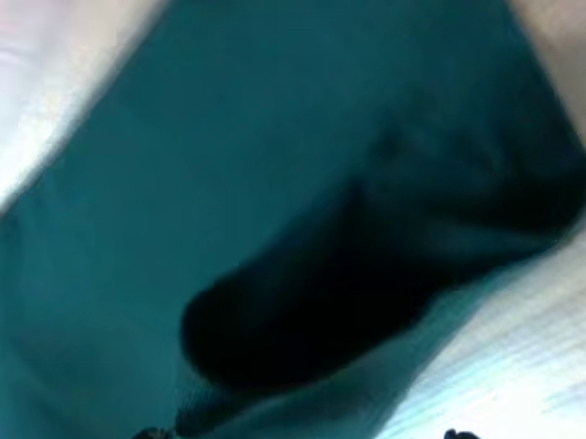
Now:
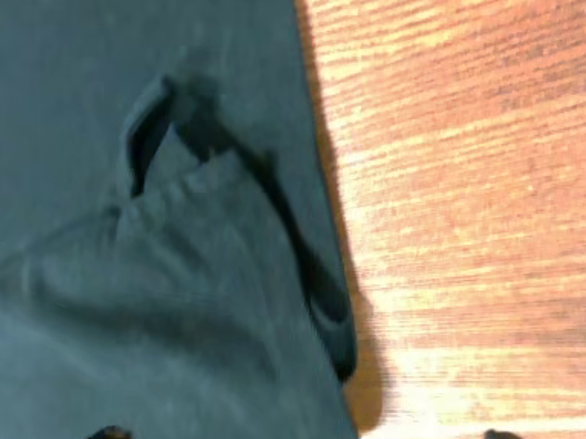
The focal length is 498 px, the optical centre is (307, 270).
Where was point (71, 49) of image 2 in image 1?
[93, 240]
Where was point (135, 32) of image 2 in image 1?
[123, 217]
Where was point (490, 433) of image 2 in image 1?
on the gripper
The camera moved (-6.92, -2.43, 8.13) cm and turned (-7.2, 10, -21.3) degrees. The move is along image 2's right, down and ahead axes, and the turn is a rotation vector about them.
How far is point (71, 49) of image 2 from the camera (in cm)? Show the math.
Same point in image 1: (93, 240)
Lens distortion: small
Without the rotation = (93, 240) rotated by (7.2, -10, 21.3) degrees = (17, 69)
Parallax in x = 17 - 71 = -54 px
Pixels from centre = 17 - 307 = -290 px
Depth = (focal length * move right - pixels from centre * move ahead) / parallax = (498 * (-6.92) - (-290) * 8.13) / (-54) = (-3446.16 - (-2357.7)) / (-54) = -1088.46 / (-54) = 20.2 cm
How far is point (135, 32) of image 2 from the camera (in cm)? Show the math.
Same point in image 1: (123, 217)
Lens distortion: small
Without the rotation = (123, 217) rotated by (7.2, -10, 21.3) degrees = (60, 58)
Parallax in x = 60 - 135 = -75 px
Pixels from centre = 60 - 307 = -247 px
Depth = (focal length * move right - pixels from centre * move ahead) / parallax = (498 * (-6.92) - (-247) * 8.13) / (-75) = (-3446.16 - (-2008.11)) / (-75) = -1438.05 / (-75) = 19.2 cm
